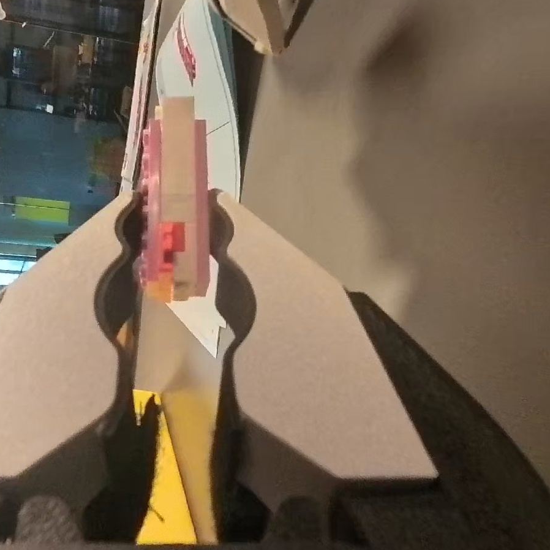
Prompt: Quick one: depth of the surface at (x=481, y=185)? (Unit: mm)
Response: ~102 mm

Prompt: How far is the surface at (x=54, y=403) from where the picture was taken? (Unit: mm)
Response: ~69 mm

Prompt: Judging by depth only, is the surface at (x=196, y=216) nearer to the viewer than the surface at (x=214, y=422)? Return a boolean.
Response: true

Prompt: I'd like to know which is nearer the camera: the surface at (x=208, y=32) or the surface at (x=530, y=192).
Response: the surface at (x=530, y=192)

